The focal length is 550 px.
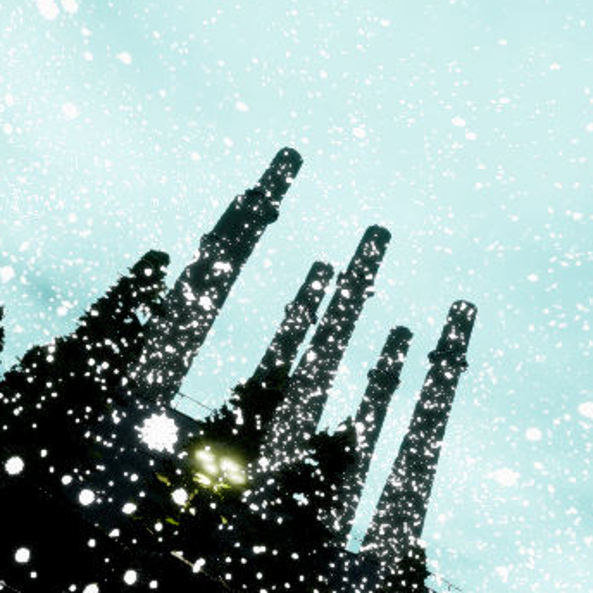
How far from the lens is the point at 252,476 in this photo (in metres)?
32.6

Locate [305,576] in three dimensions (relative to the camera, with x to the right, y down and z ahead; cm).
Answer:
(39, 2137, 4077)

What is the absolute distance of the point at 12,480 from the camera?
14359 millimetres

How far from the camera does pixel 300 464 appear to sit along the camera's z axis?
2995 cm

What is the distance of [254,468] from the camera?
3287 centimetres

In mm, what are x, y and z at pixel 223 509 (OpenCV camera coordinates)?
(-4433, 12479, 30801)

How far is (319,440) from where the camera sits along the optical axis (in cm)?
3101

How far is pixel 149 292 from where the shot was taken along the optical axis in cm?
3059

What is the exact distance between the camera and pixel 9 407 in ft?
86.1

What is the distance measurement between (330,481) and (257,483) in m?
5.40

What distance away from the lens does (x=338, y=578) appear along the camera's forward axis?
39.8 meters

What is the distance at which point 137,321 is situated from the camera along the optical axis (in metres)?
30.0

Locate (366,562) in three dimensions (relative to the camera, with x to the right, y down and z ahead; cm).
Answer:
(475, 1978, 4024)
